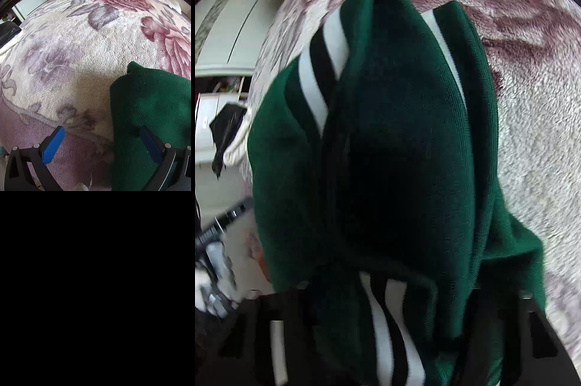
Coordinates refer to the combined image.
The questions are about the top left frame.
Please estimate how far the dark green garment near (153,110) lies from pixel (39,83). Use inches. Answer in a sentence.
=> The 3D distance between the dark green garment near (153,110) and pixel (39,83) comes to 9.7 inches.
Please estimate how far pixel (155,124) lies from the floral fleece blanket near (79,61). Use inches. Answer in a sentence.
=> The 3D distance between pixel (155,124) and the floral fleece blanket near (79,61) comes to 7.9 inches.
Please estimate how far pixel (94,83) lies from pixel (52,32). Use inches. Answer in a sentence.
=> The 3D distance between pixel (94,83) and pixel (52,32) comes to 10.0 inches.
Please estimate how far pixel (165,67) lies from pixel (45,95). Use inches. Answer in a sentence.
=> The 3D distance between pixel (165,67) and pixel (45,95) comes to 13.1 inches.
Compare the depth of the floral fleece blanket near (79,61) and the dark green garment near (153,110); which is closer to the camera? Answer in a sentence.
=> Comparing the floral fleece blanket near (79,61) and the dark green garment near (153,110), the smaller distance from the camera belongs to the dark green garment.
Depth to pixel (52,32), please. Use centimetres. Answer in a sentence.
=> From the viewpoint of this photo, pixel (52,32) is 24.0 centimetres away.
